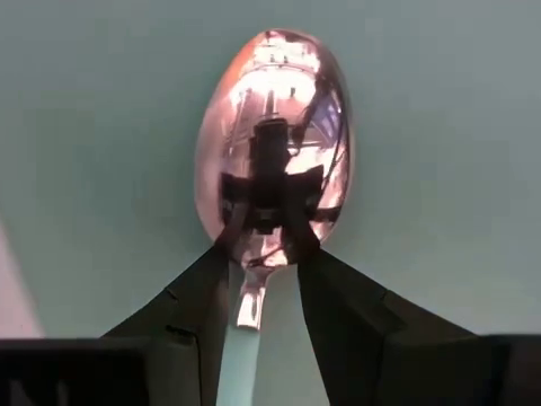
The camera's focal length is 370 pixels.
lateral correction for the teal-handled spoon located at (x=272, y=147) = left 0.003 m
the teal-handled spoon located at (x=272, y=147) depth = 0.085 m
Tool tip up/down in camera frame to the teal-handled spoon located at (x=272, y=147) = up
